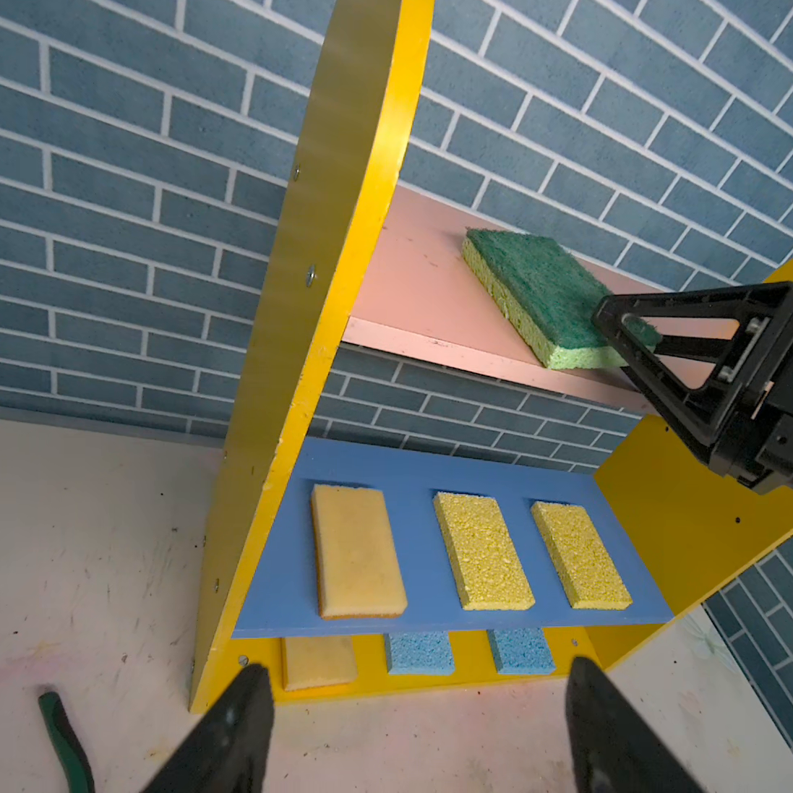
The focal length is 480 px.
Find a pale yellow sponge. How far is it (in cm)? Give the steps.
Pixel: (492, 583)
Opposite edges: (468, 495), (500, 609)
Apparent size = √((500 − 468)² + (609 − 495)²) = 118 px
Physical size ≈ 11.7 cm
Depth = focal length × physical size / apparent size = 480 × 11.7 / 118 = 47.6 cm
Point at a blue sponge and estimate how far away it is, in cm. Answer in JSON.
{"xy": [521, 653], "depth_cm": 59.1}
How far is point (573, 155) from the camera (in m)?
0.530
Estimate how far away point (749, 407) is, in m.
0.183
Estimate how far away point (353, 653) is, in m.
0.501
